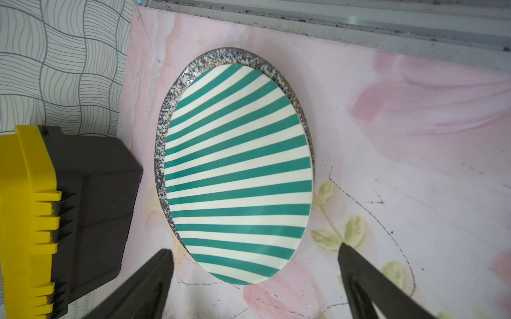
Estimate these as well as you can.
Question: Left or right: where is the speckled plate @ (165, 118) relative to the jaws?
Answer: left

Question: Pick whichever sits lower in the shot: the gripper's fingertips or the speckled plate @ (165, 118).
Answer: the gripper's fingertips

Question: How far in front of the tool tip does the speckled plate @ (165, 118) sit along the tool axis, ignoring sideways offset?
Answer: about 229 mm

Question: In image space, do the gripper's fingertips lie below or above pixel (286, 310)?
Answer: above

